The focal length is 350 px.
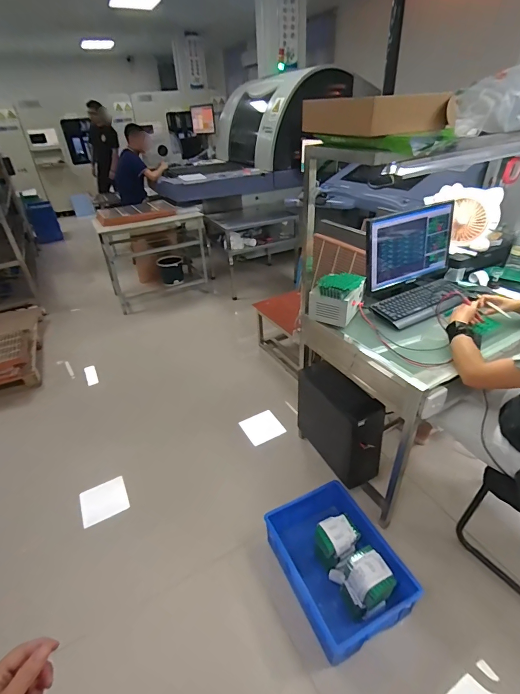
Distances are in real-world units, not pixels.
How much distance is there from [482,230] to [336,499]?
4.191 ft

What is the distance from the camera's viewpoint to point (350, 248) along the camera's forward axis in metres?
2.16

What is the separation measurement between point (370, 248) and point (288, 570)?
1213 mm

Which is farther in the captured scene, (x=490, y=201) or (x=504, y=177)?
(x=504, y=177)

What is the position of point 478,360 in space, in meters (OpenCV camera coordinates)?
(0.622, 0.037, 1.009)

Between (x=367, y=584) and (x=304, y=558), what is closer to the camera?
(x=367, y=584)

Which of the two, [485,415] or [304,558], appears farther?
[304,558]

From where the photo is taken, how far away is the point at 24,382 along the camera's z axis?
81.28 inches

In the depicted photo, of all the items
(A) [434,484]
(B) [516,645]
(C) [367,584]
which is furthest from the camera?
(A) [434,484]

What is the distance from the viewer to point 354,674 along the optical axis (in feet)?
3.52

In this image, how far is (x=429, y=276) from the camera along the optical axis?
1.52 m

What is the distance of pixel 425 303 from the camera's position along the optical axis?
1.35 m

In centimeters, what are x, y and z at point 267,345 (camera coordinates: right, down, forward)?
(5.7, -1.3, 255.1)

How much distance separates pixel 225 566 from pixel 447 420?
3.597 ft

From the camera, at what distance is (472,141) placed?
1.08 m

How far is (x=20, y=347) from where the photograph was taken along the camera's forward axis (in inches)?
87.85

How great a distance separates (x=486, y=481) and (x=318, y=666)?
802 mm

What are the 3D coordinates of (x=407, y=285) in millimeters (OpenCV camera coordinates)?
(626, -263, 1503)

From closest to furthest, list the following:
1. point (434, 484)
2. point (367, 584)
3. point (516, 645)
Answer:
point (367, 584) → point (516, 645) → point (434, 484)

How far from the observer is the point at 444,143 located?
96.7 cm

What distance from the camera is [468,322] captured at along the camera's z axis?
1.20 meters

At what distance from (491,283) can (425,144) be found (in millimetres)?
857

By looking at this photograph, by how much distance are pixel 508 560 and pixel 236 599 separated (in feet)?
3.57
